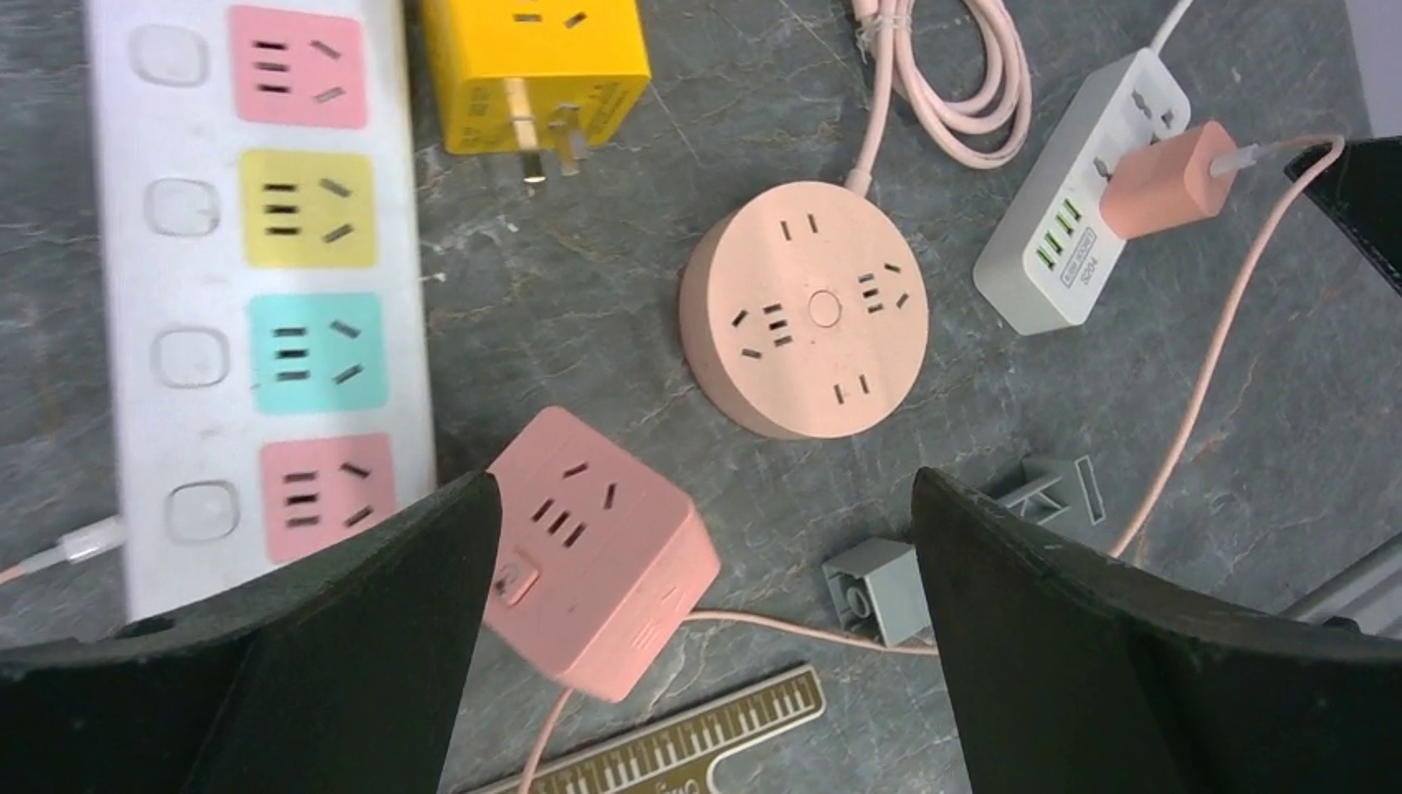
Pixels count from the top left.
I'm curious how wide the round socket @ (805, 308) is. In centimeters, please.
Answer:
10.4
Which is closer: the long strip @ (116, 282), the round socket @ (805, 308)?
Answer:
long strip
